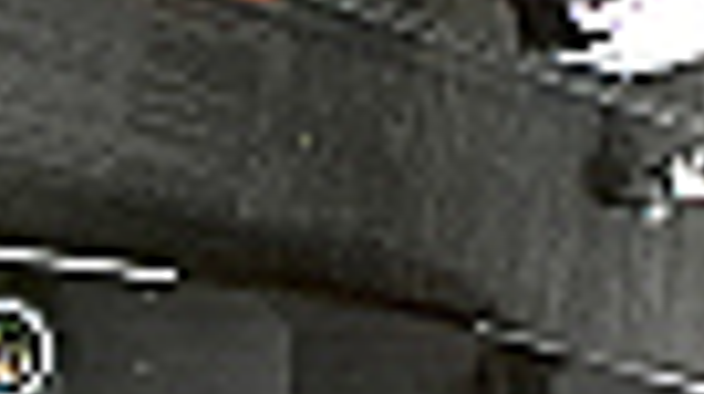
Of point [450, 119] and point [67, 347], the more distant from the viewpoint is point [450, 119].
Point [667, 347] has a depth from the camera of 109.8 cm.
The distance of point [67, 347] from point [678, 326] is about 80.3 cm.
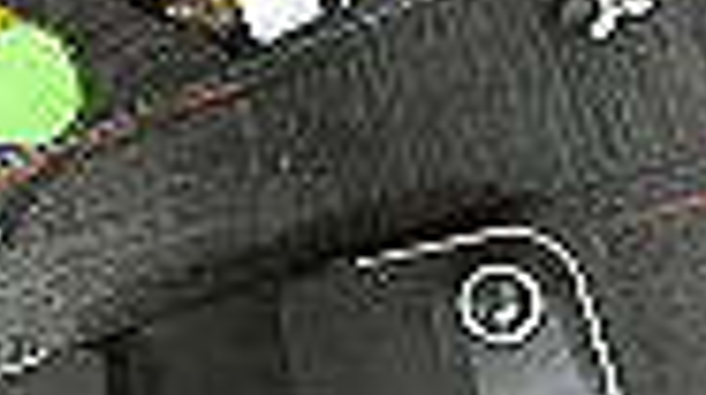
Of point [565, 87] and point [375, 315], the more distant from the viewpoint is point [565, 87].
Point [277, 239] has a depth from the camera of 84.1 cm.
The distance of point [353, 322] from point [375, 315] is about 1.9 cm.
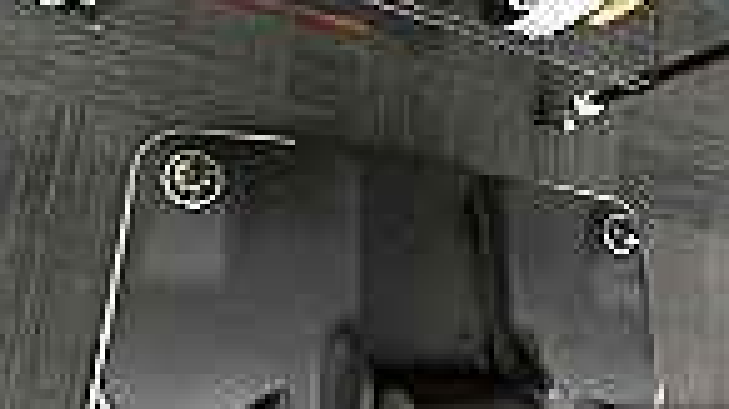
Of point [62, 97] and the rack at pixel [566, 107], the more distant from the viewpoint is the rack at pixel [566, 107].
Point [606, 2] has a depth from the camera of 62.7 cm.
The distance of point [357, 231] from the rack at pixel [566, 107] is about 62.2 cm.
